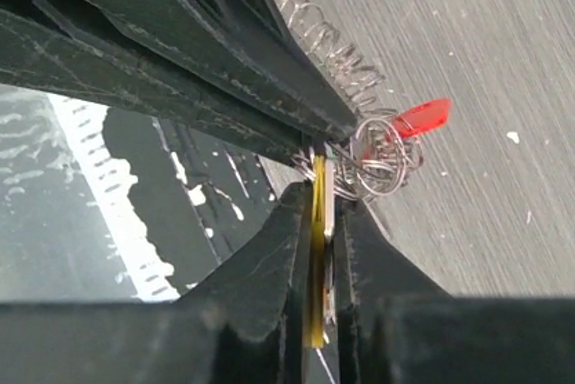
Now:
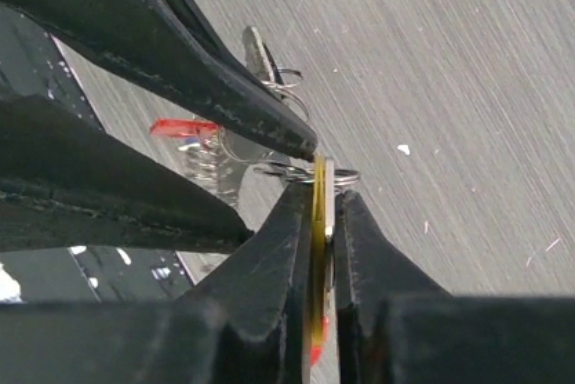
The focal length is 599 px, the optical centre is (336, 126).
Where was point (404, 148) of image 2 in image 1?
[513, 136]
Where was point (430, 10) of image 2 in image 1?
out of view
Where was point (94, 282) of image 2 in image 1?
[210, 232]
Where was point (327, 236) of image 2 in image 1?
on the gripper
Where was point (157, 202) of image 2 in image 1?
moved
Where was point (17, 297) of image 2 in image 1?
[143, 237]
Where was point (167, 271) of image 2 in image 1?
hidden
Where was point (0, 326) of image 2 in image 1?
on the gripper
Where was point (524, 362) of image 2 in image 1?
on the gripper
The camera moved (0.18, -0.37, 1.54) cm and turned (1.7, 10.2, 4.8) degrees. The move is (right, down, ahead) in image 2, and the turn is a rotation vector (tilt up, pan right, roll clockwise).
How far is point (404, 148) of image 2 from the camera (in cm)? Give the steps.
Match in image 1: (513, 136)
Lens distortion: small
Corrected for the turn = (513, 136) rotated by (-1.7, -10.2, -4.8) degrees = (403, 143)
Disparity in y = 143 - 148 = -5 px, too small to triangulate
Depth ≈ 48.0 cm
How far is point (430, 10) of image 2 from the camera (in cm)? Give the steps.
Match in image 1: out of view, so can't triangulate
Depth ≈ 48.9 cm
